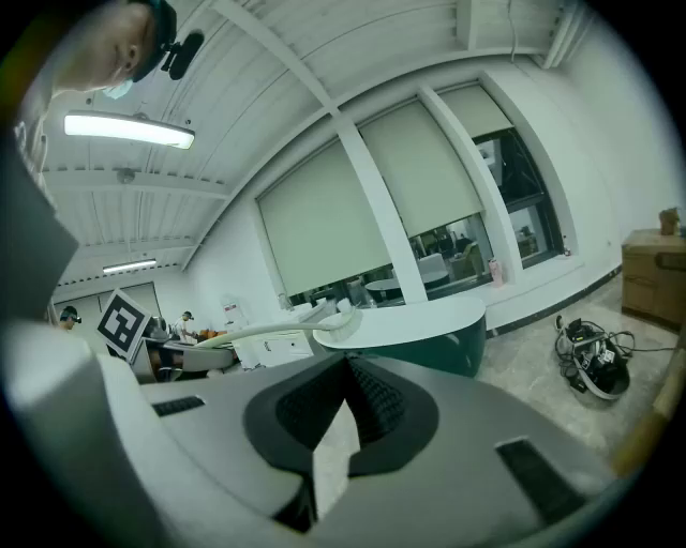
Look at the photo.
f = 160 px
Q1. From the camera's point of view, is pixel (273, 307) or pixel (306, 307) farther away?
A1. pixel (273, 307)

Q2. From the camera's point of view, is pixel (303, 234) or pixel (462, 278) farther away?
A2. pixel (303, 234)

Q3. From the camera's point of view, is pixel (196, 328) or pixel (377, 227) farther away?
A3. pixel (196, 328)

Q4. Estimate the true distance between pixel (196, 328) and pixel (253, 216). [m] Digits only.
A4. 4.52

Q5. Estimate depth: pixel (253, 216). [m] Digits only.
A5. 2.09

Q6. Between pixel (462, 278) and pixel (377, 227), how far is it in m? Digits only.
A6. 1.06

